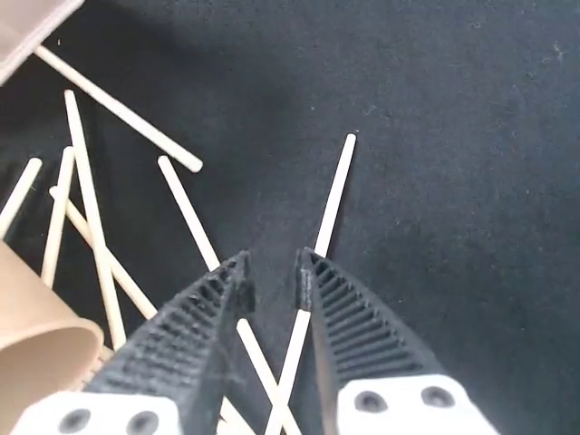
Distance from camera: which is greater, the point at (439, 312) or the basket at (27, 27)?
The basket at (27, 27) is further away.

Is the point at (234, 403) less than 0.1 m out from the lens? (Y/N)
N

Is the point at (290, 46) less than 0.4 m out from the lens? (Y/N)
Y

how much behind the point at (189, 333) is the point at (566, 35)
Around 0.134 m, I think.

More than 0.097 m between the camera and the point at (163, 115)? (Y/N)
Y

